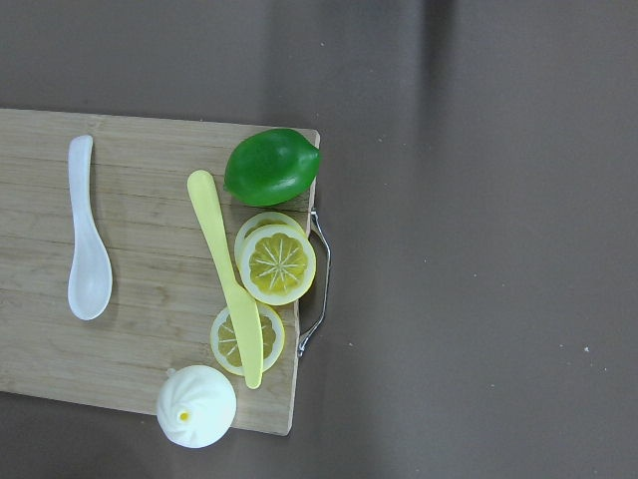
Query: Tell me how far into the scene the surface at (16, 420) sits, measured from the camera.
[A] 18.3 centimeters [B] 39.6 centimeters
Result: B
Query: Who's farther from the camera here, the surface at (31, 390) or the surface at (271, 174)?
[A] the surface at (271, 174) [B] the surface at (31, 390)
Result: B
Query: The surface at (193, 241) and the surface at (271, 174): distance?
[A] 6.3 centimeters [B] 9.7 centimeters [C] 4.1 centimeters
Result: B
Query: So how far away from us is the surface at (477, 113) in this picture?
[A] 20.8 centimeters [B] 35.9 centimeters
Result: B
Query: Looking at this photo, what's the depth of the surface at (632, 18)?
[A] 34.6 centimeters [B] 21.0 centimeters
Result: A
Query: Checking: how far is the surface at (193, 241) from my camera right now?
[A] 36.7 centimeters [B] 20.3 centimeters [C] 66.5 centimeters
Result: A
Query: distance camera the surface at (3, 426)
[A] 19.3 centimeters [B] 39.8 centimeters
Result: B
